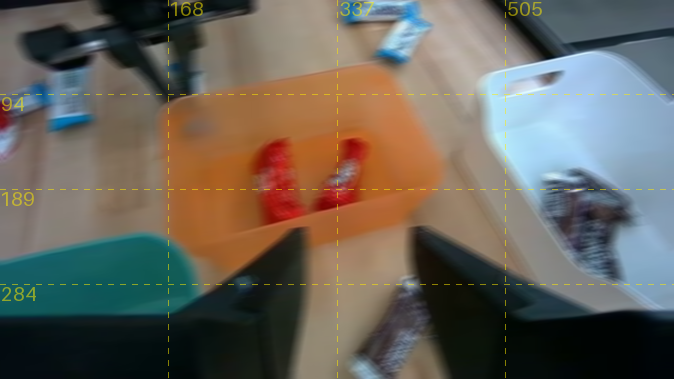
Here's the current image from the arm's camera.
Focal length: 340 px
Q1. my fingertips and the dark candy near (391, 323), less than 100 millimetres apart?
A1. No

